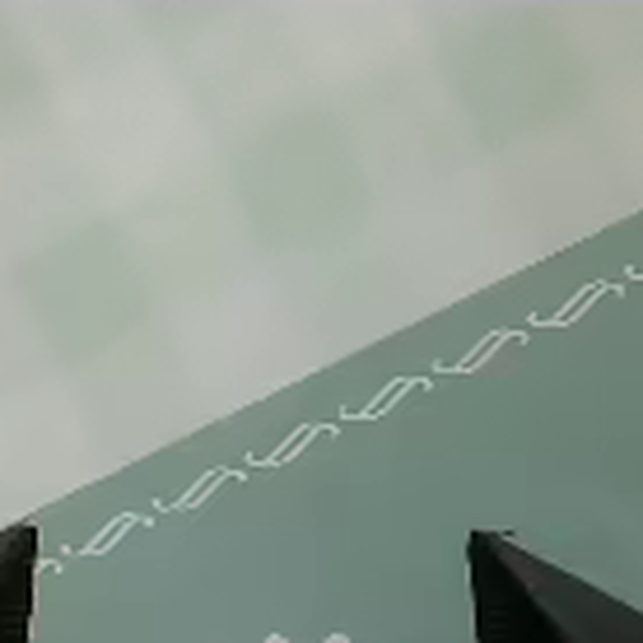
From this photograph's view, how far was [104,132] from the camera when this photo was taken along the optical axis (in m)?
0.358

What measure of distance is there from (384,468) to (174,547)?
75 millimetres

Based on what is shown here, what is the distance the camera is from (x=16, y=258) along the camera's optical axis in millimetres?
360

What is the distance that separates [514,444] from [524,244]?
6.6 cm

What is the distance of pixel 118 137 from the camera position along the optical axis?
14.11 inches

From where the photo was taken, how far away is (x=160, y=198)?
0.361 meters

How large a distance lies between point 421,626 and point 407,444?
64mm

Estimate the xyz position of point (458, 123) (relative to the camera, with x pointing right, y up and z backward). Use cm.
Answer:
(4.4, 6.3, -36.4)

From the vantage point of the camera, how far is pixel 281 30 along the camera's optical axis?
358 mm

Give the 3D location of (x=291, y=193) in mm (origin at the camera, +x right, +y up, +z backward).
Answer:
(-10, 41, -363)

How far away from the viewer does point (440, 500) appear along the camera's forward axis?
1.231 feet

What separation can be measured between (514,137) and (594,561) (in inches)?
5.67

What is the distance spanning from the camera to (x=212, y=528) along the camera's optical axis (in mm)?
372

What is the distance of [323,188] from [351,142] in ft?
0.056

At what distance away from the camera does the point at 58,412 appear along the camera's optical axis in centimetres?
36.5

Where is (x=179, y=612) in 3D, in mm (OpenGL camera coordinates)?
(-48, -99, -374)

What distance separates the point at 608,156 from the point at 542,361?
0.069 meters

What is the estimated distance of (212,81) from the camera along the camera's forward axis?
35.9cm
